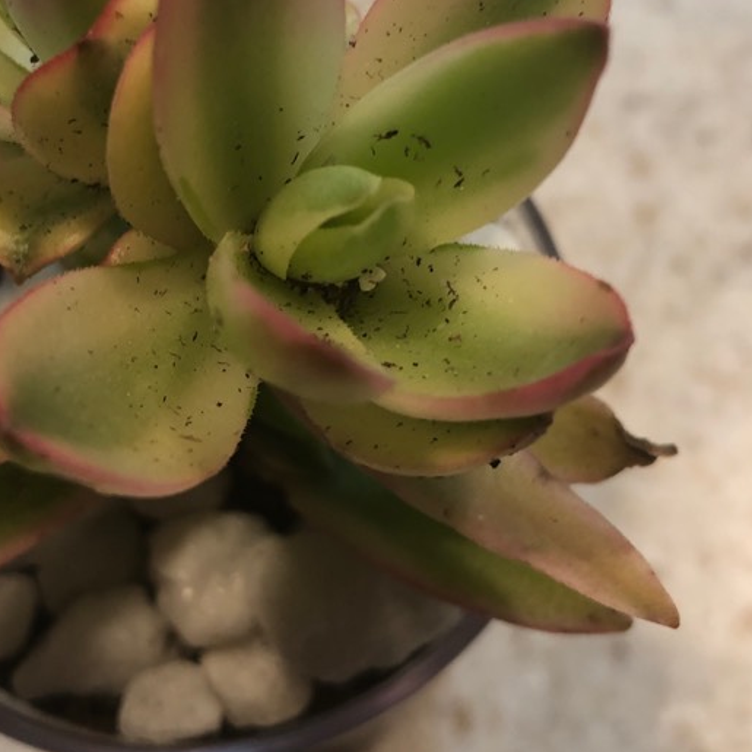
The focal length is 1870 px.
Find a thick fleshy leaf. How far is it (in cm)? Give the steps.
Location: (419, 541)
Opposite edges: (244, 447), (624, 628)
Size in pixels = √((624 − 244)² + (628 − 447)²) = 421 px
Real size ≈ 5.3 cm
Depth = focal length × real size / size in pixels = 1870 × 5.3 / 421 = 23.5 cm
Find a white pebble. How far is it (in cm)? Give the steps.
Location: (338, 608)
Opposite edges: (253, 574), (425, 641)
Size in pixels = √((425 − 253)² + (641 − 574)²) = 185 px
Real size ≈ 2.5 cm
Depth = focal length × real size / size in pixels = 1870 × 2.5 / 185 = 25.3 cm
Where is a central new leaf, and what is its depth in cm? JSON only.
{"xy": [244, 44], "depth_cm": 19.9}
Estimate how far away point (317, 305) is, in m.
0.208
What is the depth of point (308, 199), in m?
0.201
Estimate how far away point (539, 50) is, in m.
0.198
